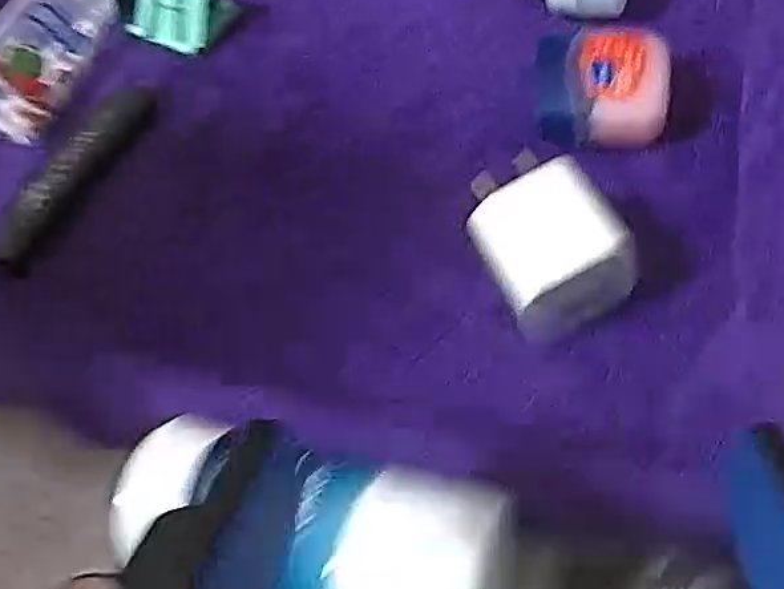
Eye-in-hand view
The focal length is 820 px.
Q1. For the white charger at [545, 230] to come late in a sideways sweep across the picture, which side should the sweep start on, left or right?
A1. left

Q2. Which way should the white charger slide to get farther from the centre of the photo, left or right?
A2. right

